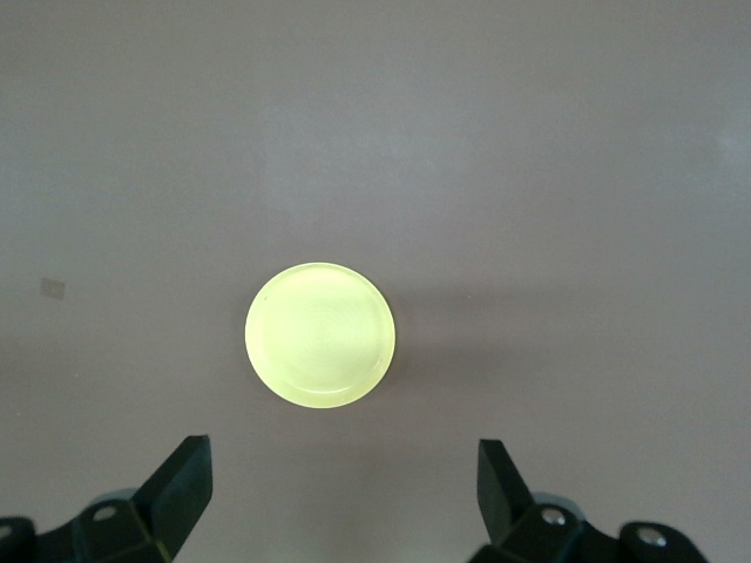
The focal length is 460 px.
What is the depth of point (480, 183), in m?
0.55
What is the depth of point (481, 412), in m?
0.59
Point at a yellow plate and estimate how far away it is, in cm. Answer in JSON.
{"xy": [319, 325], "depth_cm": 57.3}
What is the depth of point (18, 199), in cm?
56.1
